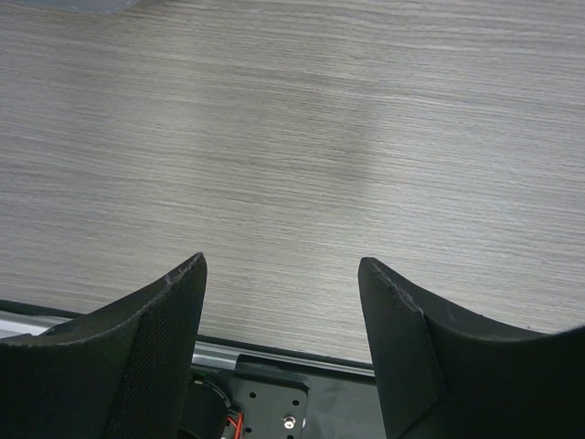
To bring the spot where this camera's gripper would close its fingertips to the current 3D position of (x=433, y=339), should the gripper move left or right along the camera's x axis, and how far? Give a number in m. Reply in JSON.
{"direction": "right", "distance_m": 0.033}

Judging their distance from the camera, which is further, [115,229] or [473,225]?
[115,229]

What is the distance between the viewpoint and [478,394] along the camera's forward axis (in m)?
0.06

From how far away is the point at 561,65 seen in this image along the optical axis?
24.5 cm

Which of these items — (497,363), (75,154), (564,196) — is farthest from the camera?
(75,154)

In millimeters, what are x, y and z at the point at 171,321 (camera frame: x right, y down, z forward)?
(-35, 29, 104)

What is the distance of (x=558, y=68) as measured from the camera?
9.65 inches

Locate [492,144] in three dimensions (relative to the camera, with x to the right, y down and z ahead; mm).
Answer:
(146, -57, 261)

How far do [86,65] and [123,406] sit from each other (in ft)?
0.93

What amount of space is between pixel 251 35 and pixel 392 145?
13.1 cm

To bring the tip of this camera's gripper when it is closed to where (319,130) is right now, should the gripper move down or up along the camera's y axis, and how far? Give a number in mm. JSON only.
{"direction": "up", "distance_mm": 87}

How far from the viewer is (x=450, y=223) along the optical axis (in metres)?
0.28

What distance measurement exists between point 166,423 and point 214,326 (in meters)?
0.23

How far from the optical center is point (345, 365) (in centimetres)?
32.0

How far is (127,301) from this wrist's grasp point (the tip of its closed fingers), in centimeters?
6.7

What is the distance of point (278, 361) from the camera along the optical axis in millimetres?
327

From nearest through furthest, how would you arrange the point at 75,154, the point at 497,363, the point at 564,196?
the point at 497,363, the point at 564,196, the point at 75,154

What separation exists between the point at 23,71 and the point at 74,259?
15.7 cm

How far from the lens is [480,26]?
0.798 ft

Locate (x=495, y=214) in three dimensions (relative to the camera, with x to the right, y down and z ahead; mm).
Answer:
(156, -5, 274)

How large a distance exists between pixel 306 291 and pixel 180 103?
0.594 feet

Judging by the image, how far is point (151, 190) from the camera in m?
0.29

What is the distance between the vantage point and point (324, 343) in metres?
0.32

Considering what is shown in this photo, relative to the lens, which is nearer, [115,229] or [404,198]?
[404,198]

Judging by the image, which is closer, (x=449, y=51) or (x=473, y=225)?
(x=449, y=51)

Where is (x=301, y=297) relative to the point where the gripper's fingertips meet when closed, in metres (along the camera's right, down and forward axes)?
(0.010, 0.047, 0.157)

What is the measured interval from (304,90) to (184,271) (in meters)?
0.19
